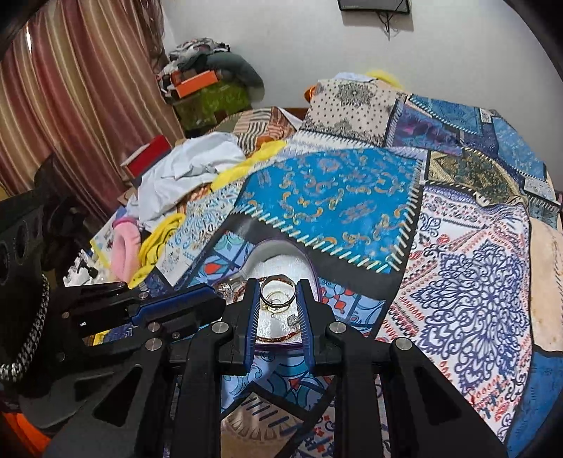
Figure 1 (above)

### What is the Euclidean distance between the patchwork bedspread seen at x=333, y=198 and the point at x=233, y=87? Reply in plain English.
The direct distance between the patchwork bedspread seen at x=333, y=198 and the point at x=233, y=87 works out to 1536 mm.

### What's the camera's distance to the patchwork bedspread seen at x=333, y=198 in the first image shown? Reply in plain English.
The patchwork bedspread seen at x=333, y=198 in the first image shown is at a depth of 257 mm.

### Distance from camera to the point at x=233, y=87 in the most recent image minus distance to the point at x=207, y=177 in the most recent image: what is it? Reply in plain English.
The range offset of the point at x=233, y=87 in the most recent image beyond the point at x=207, y=177 in the most recent image is 681 mm.

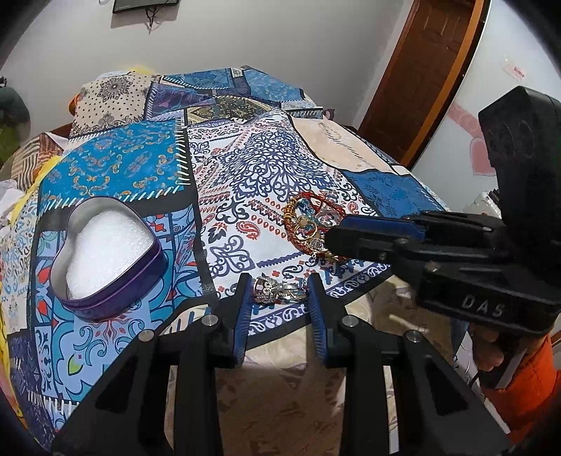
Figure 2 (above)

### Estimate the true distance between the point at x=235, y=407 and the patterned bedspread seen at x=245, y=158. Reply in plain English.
The distance of the point at x=235, y=407 from the patterned bedspread seen at x=245, y=158 is about 209 mm.

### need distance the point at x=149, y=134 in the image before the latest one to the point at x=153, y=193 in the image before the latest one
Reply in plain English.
Taking depth into account, the point at x=149, y=134 in the image before the latest one and the point at x=153, y=193 in the image before the latest one are 1144 mm apart.

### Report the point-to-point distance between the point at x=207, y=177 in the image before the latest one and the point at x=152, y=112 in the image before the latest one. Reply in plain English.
The distance of the point at x=207, y=177 in the image before the latest one from the point at x=152, y=112 in the image before the latest one is about 1270 mm.

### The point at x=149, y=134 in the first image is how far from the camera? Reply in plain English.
The distance between the lens and the point at x=149, y=134 in the first image is 1398 mm.

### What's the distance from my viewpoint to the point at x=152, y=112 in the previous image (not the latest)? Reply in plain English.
The estimated depth of the point at x=152, y=112 in the previous image (not the latest) from the camera is 1322 mm.

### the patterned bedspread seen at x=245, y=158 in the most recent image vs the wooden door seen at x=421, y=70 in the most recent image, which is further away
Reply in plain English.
Of the pair the patterned bedspread seen at x=245, y=158 in the most recent image and the wooden door seen at x=421, y=70 in the most recent image, the one farther out is the wooden door.

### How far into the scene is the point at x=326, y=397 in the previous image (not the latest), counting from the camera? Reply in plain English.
Relative to the camera, the point at x=326, y=397 in the previous image (not the latest) sits at a depth of 106 mm.

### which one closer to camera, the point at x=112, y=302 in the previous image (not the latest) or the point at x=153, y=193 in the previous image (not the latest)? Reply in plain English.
Weighing the point at x=112, y=302 in the previous image (not the latest) against the point at x=153, y=193 in the previous image (not the latest) for camera distance, the nearer is the point at x=112, y=302 in the previous image (not the latest).

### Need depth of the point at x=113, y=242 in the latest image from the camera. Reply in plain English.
The point at x=113, y=242 in the latest image is at a depth of 133 mm.

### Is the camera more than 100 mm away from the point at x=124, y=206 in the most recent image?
Yes

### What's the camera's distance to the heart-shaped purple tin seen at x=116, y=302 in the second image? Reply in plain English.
The camera is separated from the heart-shaped purple tin seen at x=116, y=302 in the second image by 110 mm.

